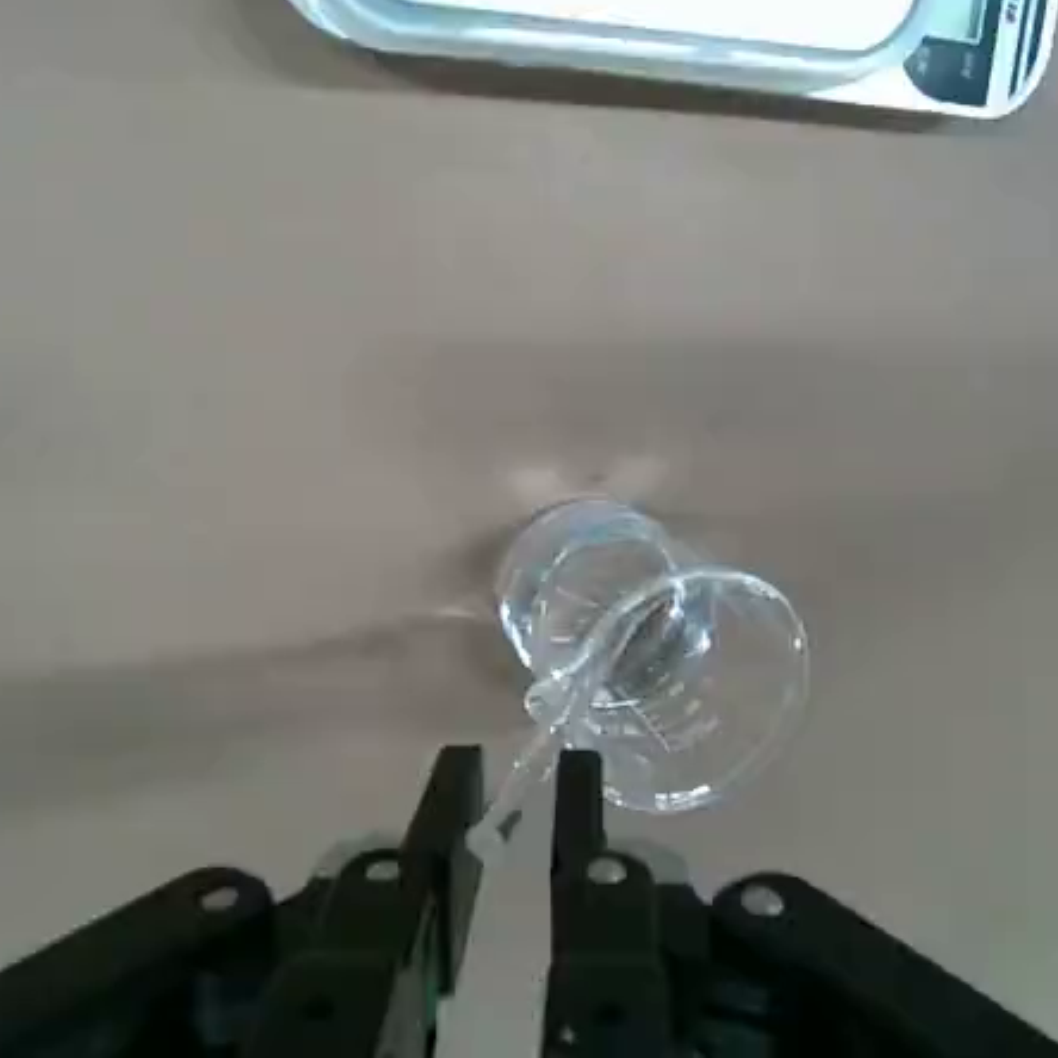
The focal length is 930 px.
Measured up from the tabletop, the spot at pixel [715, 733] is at 0.031 metres.
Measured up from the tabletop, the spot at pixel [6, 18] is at 0.000 metres.
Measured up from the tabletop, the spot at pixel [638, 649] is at 0.019 metres.
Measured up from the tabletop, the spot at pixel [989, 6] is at 0.019 metres.
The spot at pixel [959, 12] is 0.019 metres above the tabletop.
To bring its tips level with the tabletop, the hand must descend 0.103 metres.
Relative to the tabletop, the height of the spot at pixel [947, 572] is 0.000 metres.
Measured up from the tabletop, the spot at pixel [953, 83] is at 0.019 metres.
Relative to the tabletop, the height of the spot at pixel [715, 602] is 0.019 metres.
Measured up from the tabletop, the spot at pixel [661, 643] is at 0.020 metres.
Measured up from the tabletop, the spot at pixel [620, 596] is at 0.017 metres.
